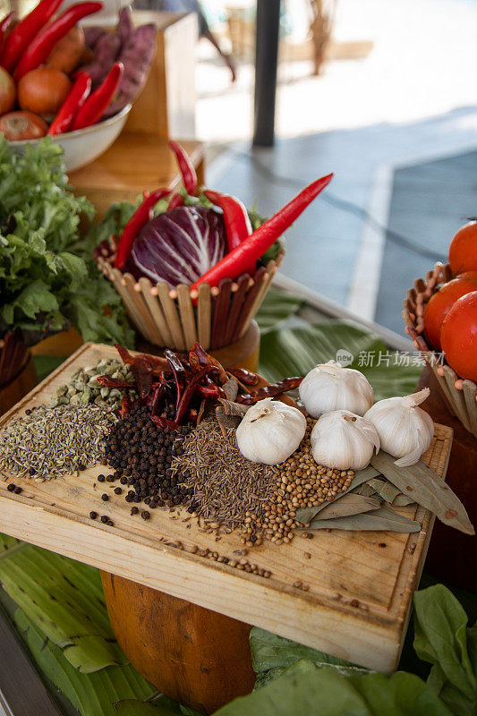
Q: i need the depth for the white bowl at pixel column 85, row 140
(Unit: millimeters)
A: 1182 millimeters
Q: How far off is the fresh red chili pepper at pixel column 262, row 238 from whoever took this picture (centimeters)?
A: 101.8 centimeters
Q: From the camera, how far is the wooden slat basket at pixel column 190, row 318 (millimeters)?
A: 1057 millimeters
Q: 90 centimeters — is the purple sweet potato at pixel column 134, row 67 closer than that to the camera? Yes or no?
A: no
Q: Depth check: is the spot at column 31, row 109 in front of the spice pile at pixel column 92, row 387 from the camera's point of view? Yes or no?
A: no
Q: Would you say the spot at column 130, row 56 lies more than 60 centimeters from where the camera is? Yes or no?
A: yes
